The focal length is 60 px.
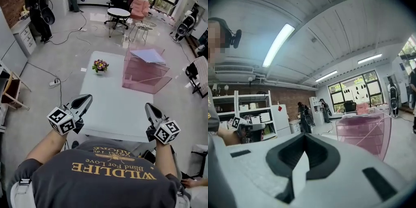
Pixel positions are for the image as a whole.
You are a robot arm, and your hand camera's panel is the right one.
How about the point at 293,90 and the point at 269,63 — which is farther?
the point at 293,90

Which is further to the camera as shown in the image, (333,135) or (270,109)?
(333,135)

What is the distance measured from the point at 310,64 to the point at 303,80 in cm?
120.5

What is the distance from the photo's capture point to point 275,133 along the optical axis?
1585 millimetres

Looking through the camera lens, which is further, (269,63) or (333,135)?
(333,135)

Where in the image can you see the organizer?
[369, 130]

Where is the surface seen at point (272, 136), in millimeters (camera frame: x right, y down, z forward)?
(-1169, 993, 1489)

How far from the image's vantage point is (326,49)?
1.601 m

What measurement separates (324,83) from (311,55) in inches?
117.14

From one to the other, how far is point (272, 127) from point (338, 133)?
7.053ft

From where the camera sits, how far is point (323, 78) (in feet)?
9.747

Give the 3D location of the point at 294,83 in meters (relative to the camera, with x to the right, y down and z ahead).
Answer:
(-1.086, -1.286, 3.606)

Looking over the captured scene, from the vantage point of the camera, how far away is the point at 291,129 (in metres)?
2.340

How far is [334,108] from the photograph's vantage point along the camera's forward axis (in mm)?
4673

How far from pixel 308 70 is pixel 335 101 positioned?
10.109 feet

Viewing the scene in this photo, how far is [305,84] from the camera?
13.949 ft

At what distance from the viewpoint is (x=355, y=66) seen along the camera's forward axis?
9.353 feet

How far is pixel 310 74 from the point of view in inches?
119.56
